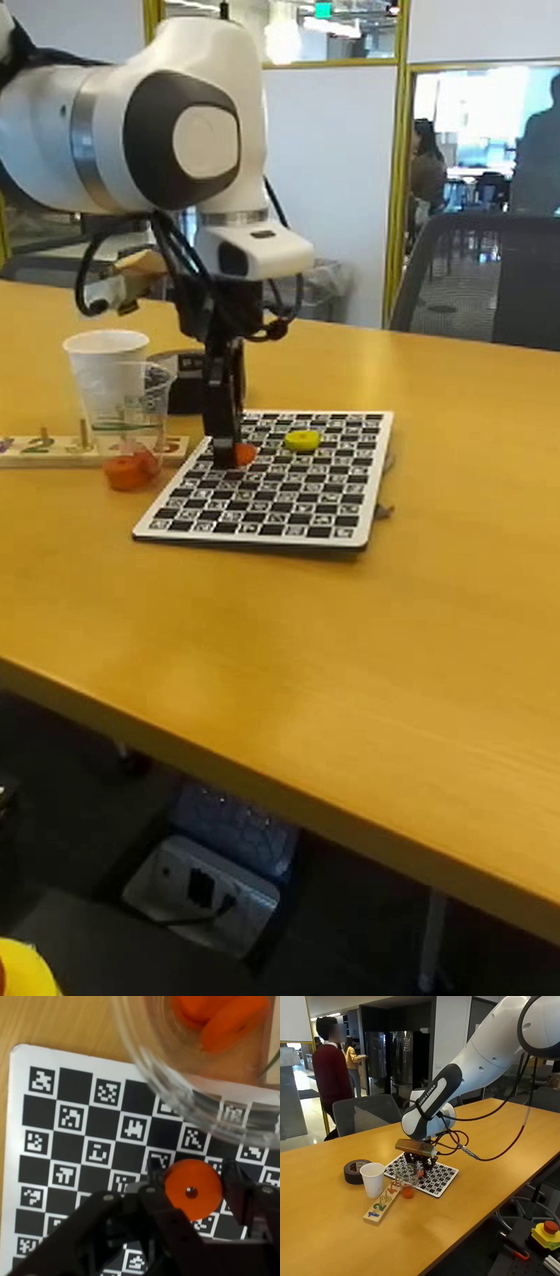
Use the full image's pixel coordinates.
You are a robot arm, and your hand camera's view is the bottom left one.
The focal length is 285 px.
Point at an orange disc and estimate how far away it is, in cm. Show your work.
Location: (198, 1202)
Endpoints: (174, 1163), (213, 1212)
Span in pixels = sqrt((213 - 174)^2 + (1212 - 1163)^2) = 63 px
Actual span ≈ 3.5 cm
Distance from the camera = focal length * actual span / span in pixels = 285 * 3.5 / 63 = 15.8 cm
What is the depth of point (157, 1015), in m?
0.17
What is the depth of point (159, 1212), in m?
0.10
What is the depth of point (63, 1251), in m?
0.09
